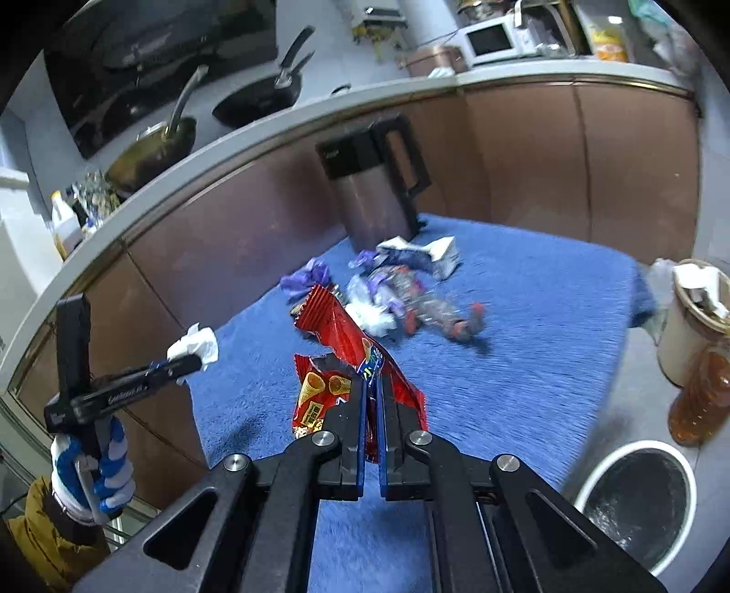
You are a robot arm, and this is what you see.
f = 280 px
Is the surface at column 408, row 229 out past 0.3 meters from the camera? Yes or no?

Yes

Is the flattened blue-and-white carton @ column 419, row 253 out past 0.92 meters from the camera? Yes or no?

No

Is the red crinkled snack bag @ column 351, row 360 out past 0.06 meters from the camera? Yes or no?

Yes

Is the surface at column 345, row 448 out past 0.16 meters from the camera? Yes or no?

No

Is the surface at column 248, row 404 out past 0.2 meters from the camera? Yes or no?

Yes

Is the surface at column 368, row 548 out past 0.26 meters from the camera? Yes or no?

No

